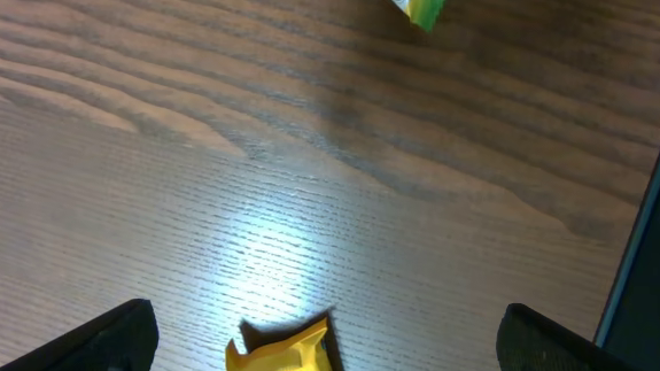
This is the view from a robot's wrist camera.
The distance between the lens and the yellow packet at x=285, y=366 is 0.184 m.
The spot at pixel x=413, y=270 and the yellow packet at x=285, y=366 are 0.081 m apart.
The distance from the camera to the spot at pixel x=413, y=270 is 0.192 m.
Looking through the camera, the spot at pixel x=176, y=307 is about 0.212 m away.
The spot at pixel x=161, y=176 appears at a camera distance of 0.197 m.
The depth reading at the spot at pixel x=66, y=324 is 0.223 m.
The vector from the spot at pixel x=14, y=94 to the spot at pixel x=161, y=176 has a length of 0.092 m.
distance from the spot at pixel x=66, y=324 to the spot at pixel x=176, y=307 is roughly 0.076 m
